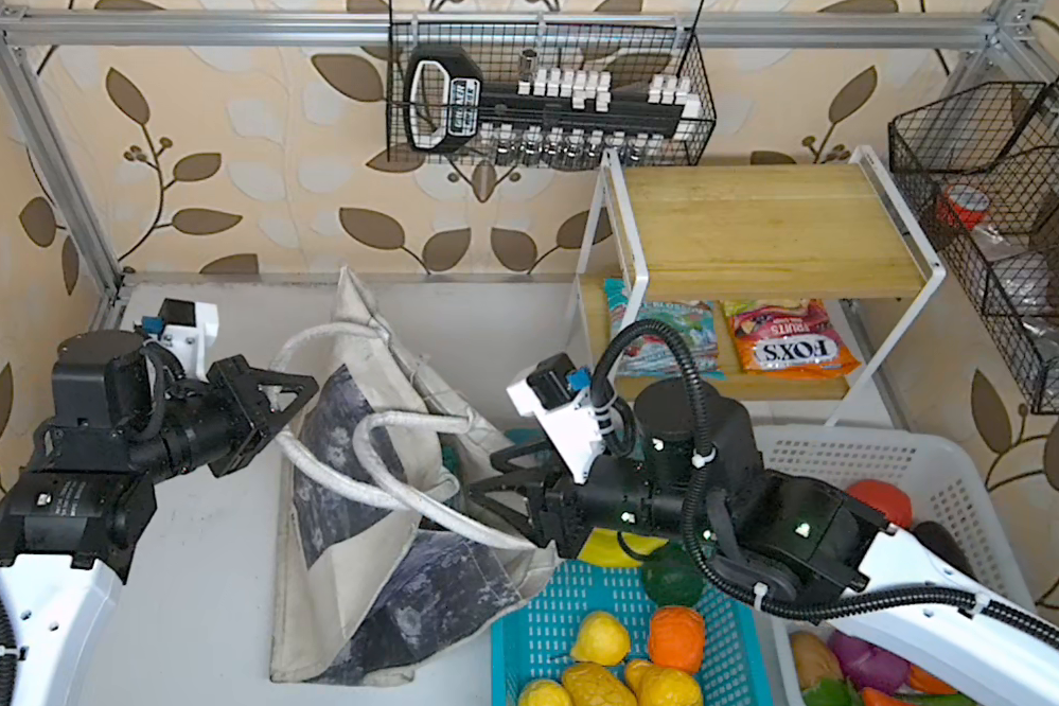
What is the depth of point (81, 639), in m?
0.46
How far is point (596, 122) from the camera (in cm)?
84.4
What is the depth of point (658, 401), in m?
0.53
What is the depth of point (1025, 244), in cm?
85.0
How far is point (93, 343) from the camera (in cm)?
53.9
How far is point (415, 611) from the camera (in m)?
0.79
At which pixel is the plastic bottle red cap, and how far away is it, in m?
(1013, 264), 0.715 m
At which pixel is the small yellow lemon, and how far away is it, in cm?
(546, 705), 78.1 cm
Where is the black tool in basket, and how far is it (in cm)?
(447, 106), 85.4 cm
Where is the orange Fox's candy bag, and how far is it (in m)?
(777, 339), 0.906 m
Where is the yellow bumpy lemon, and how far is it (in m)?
(597, 698), 0.792 m
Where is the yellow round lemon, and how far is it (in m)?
(671, 701), 0.775 m
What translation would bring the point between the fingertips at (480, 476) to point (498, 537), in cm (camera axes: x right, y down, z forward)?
1.6, 5.4, 0.7
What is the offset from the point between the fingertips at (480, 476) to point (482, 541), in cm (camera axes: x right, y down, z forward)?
0.2, 5.7, 0.7
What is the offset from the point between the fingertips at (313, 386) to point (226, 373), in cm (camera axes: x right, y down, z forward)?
-5.3, -1.3, -9.3
